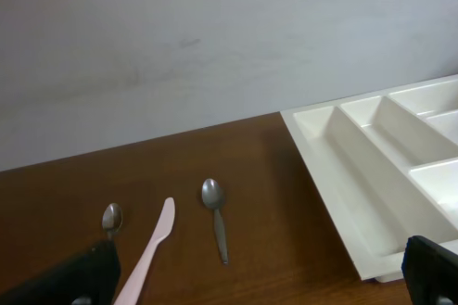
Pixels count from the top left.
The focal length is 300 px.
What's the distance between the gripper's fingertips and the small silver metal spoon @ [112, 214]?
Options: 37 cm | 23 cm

37 cm

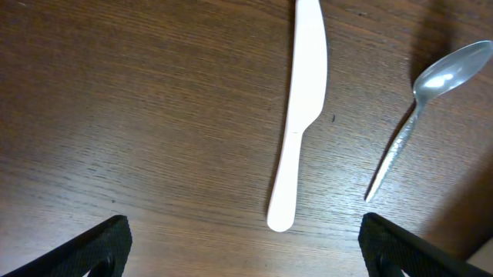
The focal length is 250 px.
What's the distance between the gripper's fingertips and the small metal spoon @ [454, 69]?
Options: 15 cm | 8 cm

15 cm

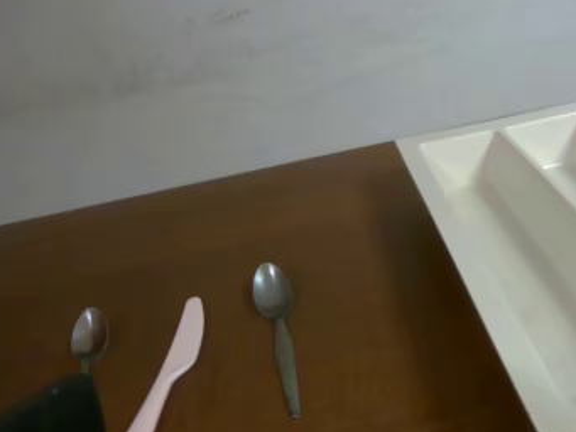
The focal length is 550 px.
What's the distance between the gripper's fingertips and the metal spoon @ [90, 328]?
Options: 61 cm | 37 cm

37 cm

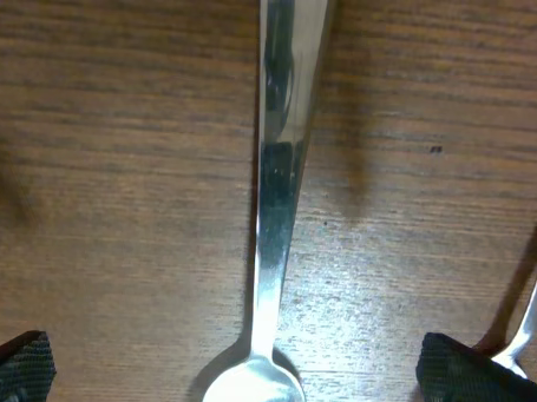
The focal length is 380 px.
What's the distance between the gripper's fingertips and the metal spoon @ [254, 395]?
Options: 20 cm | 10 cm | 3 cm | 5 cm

5 cm

